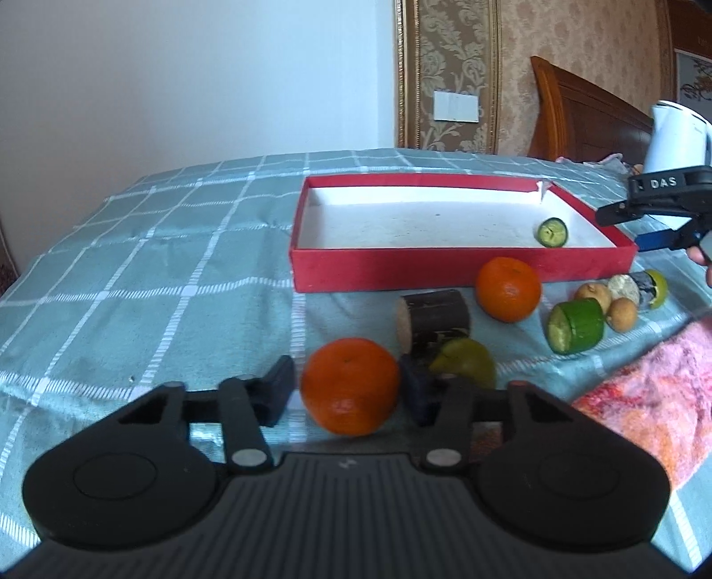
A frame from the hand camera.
**Camera-to-surface at (x=213, y=132) range, in centimeters? Round it. Leave out the unit.**
76

**What's the range from the camera to the surface at (x=414, y=234), in centimeters? Round it. Leave out the unit.**
30

**Report the point-to-point distance between the surface at (x=414, y=234) and the surface at (x=393, y=353). (in centimeters) Round it. Leave out the unit.**
15

**How far off is the surface at (x=306, y=543) from whoever took this picture, in centimeters? Round it. Leave out the unit.**
4

**Which sits further from the lens, the surface at (x=171, y=109) or the surface at (x=233, y=198)?**
surface at (x=171, y=109)

**Depth-wise, which is further back, the surface at (x=349, y=94) or the surface at (x=393, y=353)?**
surface at (x=349, y=94)

